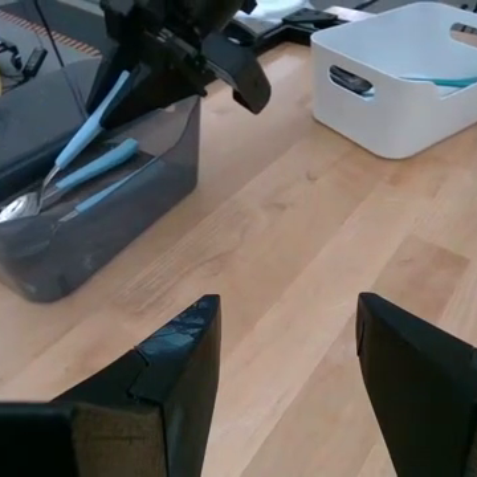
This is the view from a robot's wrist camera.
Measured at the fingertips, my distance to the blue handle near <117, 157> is 32.2 cm.
